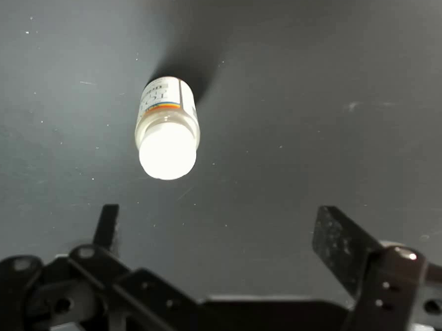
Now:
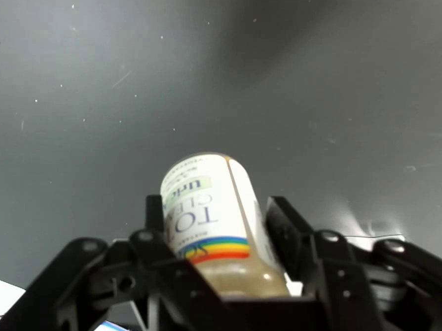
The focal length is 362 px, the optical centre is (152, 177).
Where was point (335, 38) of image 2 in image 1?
[343, 151]
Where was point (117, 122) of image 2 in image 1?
[181, 224]
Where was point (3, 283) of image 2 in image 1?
out of view
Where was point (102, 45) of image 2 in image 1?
hidden
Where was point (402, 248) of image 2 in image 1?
on the gripper
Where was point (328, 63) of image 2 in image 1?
[340, 168]
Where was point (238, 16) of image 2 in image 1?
[268, 145]
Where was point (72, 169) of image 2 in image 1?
[144, 263]
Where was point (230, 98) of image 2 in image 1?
[268, 199]
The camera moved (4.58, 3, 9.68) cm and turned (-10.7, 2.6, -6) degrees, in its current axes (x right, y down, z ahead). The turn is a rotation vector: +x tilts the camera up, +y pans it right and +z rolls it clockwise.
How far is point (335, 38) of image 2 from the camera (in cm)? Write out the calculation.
In image 1: (343, 151)
Lens distortion: small
Without the rotation = (343, 151) rotated by (10.7, -2.6, 6) degrees = (332, 103)
Shift in y = 103 - 38 = 65 px
Pixels from centre = 103 - 177 = -74 px
Depth = (focal length * move down - pixels from centre * move ahead) / shift = (362 * 3 - (-74) * 9.68) / 65 = (1086 - (-716.32)) / 65 = 1802.32 / 65 = 27.7 cm
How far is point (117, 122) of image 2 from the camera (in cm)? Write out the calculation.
In image 1: (181, 224)
Lens distortion: small
Without the rotation = (181, 224) rotated by (10.7, -2.6, 6) degrees = (163, 158)
Shift in x = 163 - 117 = 46 px
Pixels from centre = 163 - 152 = 11 px
Depth = (focal length * move right - pixels from centre * move ahead) / shift = (362 * 4.58 - 11 * 9.68) / 46 = (1657.96 - 106.48) / 46 = 1551.48 / 46 = 33.7 cm
